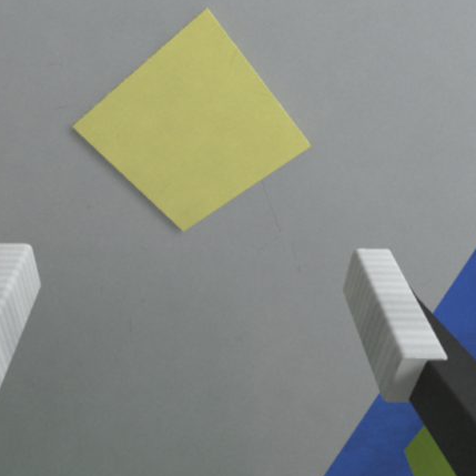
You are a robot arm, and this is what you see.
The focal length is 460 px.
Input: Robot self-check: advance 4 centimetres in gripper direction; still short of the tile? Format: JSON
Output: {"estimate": true}
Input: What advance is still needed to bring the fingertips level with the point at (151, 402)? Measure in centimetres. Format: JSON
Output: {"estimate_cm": 9.4}
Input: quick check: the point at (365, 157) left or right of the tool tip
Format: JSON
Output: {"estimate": "right"}
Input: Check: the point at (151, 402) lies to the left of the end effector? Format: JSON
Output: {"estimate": true}
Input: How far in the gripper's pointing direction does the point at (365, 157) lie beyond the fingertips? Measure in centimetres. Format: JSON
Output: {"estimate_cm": 9.3}
